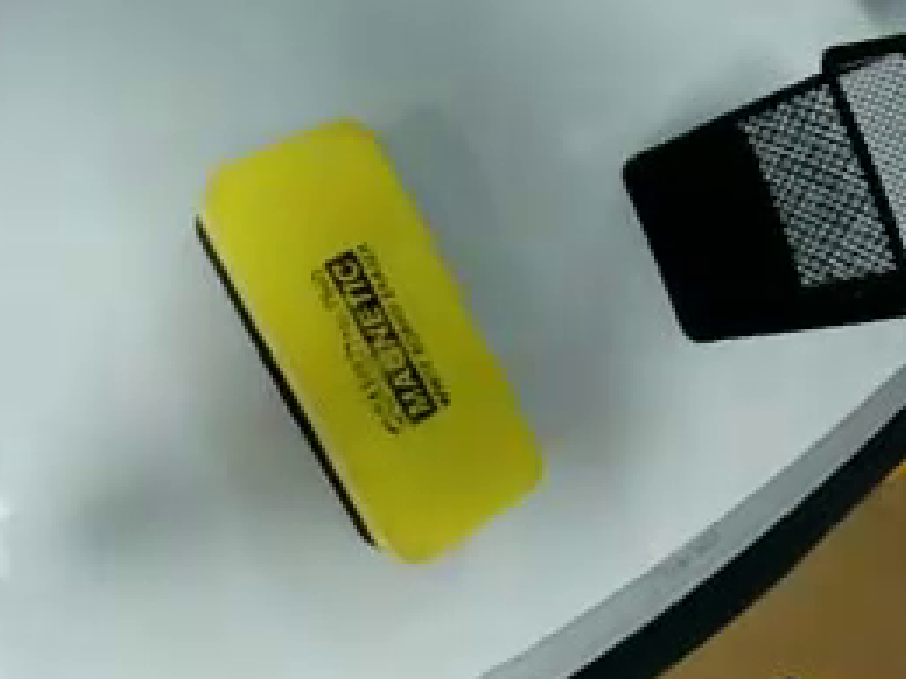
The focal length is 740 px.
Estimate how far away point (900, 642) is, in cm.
143.7
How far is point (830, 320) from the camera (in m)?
0.187
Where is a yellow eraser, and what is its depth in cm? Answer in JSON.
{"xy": [344, 285], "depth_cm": 17.9}
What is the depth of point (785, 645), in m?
1.281
